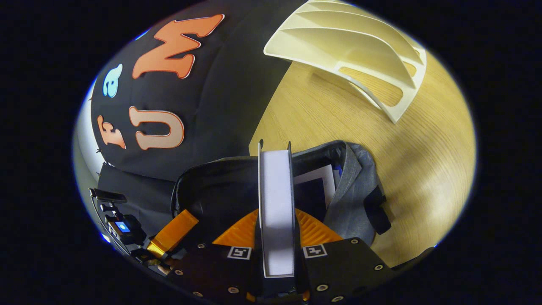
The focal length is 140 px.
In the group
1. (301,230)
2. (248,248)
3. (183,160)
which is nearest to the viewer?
(248,248)

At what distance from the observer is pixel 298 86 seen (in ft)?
1.307

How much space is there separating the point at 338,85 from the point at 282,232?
0.331m

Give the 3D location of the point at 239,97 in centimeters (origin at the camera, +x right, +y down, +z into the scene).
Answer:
(-14.5, -28.9, 53.4)

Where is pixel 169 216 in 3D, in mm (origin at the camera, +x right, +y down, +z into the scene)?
(-737, 492, 676)

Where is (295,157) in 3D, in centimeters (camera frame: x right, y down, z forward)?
(4.4, 0.3, 25.7)

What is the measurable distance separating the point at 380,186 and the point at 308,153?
0.481ft

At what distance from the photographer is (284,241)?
0.105 meters

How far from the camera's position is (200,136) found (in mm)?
591

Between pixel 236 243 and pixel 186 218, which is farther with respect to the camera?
pixel 186 218

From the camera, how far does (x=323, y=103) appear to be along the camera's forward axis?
295mm

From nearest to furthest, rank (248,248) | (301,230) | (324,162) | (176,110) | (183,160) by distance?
(248,248)
(301,230)
(324,162)
(176,110)
(183,160)

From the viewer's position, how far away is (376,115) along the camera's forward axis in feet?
0.566

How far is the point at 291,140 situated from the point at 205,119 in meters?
0.402

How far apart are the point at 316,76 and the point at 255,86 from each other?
0.948 ft

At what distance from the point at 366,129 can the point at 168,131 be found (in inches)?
28.81

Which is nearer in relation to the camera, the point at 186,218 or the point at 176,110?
the point at 186,218

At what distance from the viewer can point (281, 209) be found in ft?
0.387

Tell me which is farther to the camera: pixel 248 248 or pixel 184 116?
pixel 184 116

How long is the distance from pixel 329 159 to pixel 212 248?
23.3 centimetres

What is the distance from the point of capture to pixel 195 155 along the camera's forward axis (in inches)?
25.89

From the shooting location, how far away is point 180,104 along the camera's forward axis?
0.424 m

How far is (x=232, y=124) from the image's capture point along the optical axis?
618 millimetres
